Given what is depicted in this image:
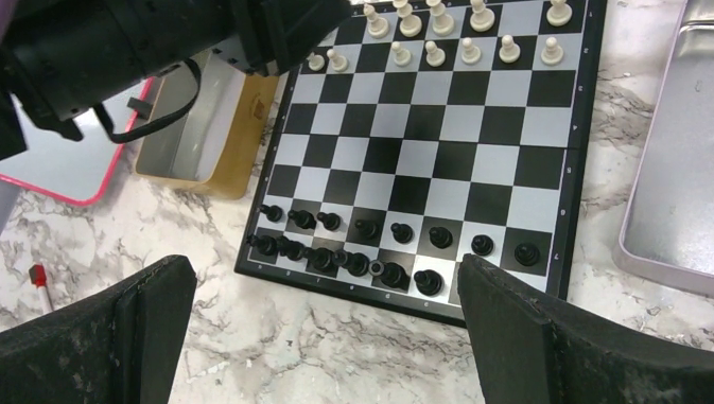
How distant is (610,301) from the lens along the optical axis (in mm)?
317

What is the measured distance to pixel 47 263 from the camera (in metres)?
0.576

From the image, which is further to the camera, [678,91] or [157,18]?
[678,91]

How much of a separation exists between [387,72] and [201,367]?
13.01 inches

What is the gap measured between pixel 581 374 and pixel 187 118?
535 mm

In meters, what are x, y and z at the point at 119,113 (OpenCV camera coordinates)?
(-0.287, -0.106, 0.544)

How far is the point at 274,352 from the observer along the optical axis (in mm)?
409

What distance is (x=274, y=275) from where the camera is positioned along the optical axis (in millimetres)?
412

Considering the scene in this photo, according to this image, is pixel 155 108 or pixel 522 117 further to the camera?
pixel 155 108

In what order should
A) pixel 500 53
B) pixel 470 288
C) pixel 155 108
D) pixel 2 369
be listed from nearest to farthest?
pixel 2 369 → pixel 470 288 → pixel 500 53 → pixel 155 108

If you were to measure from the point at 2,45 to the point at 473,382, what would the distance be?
34.5cm

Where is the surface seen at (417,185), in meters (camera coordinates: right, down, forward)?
(0.049, -0.014, 0.380)

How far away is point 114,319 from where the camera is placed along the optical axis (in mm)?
96

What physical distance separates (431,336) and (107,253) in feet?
1.304

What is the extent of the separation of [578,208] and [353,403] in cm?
22.7

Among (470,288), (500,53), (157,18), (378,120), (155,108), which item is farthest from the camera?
(155,108)

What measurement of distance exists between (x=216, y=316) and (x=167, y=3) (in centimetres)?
30.4

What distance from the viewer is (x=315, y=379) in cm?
38.6

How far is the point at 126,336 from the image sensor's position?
10.2 cm

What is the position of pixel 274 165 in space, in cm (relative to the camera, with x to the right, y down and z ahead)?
(-8.1, -3.5, 44.7)

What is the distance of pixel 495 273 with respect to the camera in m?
0.122

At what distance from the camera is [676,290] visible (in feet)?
0.996

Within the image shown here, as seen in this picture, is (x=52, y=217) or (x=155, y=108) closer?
(x=155, y=108)
